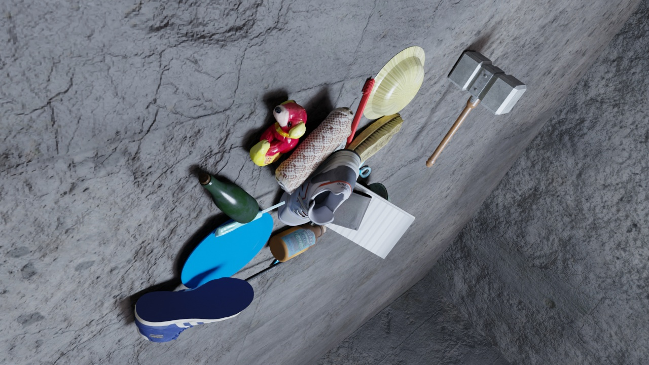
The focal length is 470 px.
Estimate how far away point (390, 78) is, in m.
0.982
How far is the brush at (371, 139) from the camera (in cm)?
107.1
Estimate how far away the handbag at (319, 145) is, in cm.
87.1
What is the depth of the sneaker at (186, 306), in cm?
95.3
